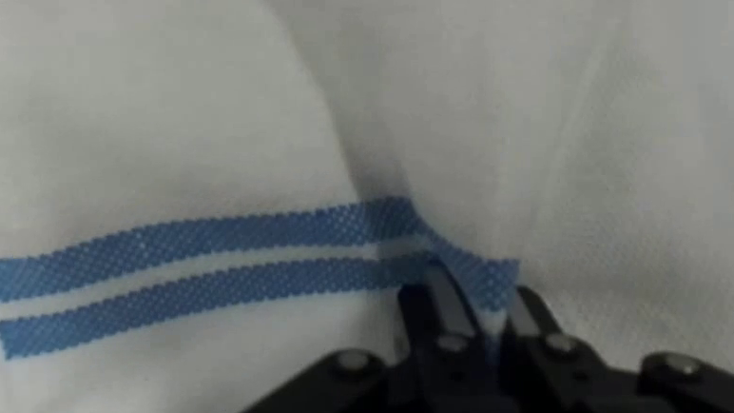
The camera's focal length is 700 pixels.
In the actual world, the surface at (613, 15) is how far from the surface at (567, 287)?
My estimate is 2.6 inches.

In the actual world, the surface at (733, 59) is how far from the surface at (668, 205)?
My estimate is 1.4 inches.

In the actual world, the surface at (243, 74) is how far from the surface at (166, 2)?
My estimate is 1.0 inches.

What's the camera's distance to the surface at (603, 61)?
That's 6.6 inches.

